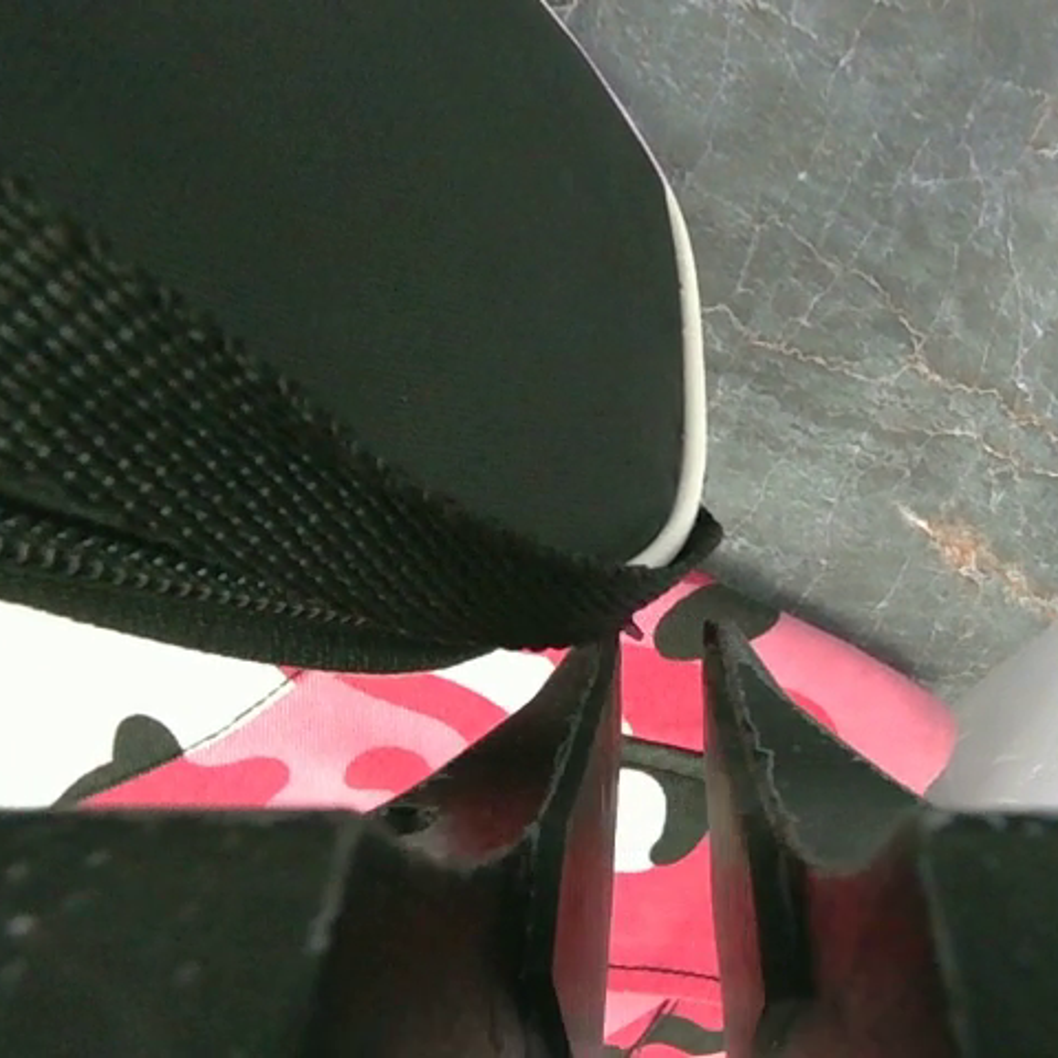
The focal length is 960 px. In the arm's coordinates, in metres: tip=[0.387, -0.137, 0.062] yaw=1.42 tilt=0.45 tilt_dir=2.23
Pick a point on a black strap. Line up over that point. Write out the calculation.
Black strap: at (25, 441)
Where the gripper would land: (580, 478)
Offset right in the picture ≈ -0.058 m
Offset up in the picture ≈ 0.067 m
Picture right, in the arm's axes = (cos(yaw), sin(yaw)) = (cos(1.42), sin(1.42)) = (0.150, 0.989)
Picture up, in the arm's axes = (-sin(yaw), cos(yaw)) = (-0.989, 0.150)
Move = offset right · picture right + offset up · picture up = -0.058 · (0.150, 0.989) + 0.067 · (-0.989, 0.150) = (-0.075, -0.047) m
Goal = tip + move = (0.387, -0.137) + (-0.075, -0.047) = (0.312, -0.184) m
Length of the move = √((-0.075)² + (-0.047)²) = 0.089 m
Lined up before moving (within 0.02 m)? 0.089 ≥ 0.02, so no
